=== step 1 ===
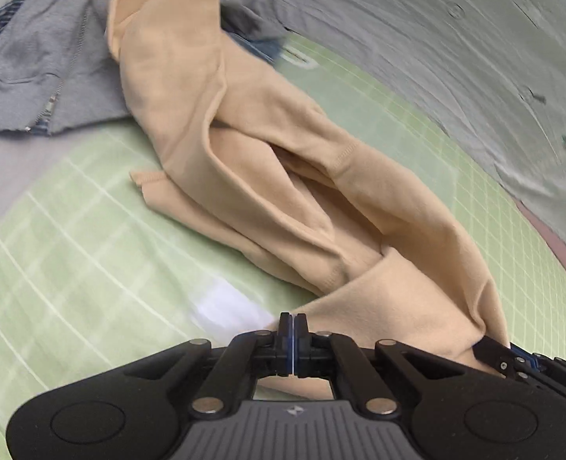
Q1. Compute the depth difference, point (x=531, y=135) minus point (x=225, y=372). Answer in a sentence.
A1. In this image, point (x=531, y=135) is behind point (x=225, y=372) by roughly 299 millimeters.

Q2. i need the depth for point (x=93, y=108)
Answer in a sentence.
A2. Point (x=93, y=108) appears at a camera distance of 217 millimeters.

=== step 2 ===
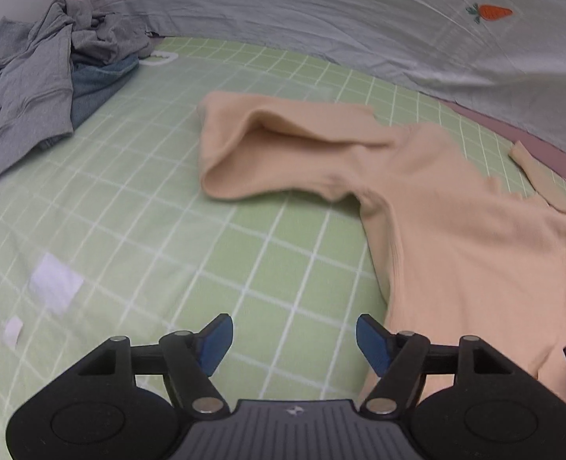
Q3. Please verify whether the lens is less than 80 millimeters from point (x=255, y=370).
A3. no

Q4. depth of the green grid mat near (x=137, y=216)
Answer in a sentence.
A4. The green grid mat near (x=137, y=216) sits 235 millimeters from the camera.

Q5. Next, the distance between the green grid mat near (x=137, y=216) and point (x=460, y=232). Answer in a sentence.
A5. A straight line from the green grid mat near (x=137, y=216) to point (x=460, y=232) would be 300 millimeters long.

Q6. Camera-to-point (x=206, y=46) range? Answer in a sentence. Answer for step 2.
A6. The range from the camera to point (x=206, y=46) is 437 millimeters.

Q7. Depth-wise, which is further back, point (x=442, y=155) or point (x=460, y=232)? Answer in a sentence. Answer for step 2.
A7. Seen from the camera, of point (x=442, y=155) and point (x=460, y=232) the further one is point (x=442, y=155).

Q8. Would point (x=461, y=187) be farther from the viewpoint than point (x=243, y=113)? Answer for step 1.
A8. yes

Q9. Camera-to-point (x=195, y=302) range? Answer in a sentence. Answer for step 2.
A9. Point (x=195, y=302) has a depth from the camera of 199 millimeters.

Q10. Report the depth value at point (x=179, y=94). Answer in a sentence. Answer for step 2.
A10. Along the camera's viewing axis, point (x=179, y=94) is 342 millimeters out.

